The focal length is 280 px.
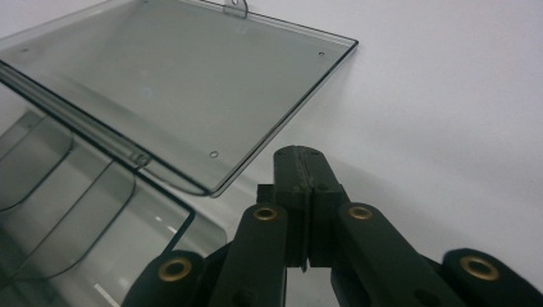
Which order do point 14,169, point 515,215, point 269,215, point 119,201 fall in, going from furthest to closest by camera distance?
point 14,169
point 119,201
point 515,215
point 269,215

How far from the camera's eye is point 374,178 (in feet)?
0.406

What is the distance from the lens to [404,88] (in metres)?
0.141

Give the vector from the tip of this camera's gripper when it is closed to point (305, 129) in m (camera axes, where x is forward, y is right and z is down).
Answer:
(0.029, 0.009, -0.018)

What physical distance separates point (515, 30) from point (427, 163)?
0.298 feet

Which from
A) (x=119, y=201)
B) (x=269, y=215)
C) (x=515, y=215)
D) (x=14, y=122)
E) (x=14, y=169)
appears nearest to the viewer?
(x=269, y=215)

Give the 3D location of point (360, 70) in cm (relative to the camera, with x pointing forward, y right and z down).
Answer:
(15.1, 4.9, -4.5)

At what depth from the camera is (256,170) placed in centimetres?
13.7

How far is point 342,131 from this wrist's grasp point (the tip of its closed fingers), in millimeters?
40

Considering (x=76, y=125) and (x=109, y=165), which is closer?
(x=76, y=125)

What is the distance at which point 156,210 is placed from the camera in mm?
138

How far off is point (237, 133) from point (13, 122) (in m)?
0.165

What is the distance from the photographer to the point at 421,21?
0.158m

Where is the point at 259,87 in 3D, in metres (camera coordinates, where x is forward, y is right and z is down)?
(0.160, -0.007, -0.038)

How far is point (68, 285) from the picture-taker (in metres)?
0.129

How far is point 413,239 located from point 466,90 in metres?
0.079

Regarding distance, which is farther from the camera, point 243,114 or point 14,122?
point 14,122

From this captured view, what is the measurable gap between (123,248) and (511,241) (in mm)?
163

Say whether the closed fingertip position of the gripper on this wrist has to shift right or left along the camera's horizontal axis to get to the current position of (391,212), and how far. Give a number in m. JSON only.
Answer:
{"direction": "right", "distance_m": 0.041}

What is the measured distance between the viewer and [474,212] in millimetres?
109

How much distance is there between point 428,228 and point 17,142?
241mm

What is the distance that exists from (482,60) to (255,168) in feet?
0.413

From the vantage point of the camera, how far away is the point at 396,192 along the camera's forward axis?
11.9cm

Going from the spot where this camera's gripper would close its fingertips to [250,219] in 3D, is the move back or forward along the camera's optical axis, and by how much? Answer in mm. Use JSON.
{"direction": "back", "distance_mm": 43}

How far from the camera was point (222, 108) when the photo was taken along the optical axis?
158 millimetres

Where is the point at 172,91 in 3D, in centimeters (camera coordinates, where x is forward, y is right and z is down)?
(17.2, -6.1, -3.8)
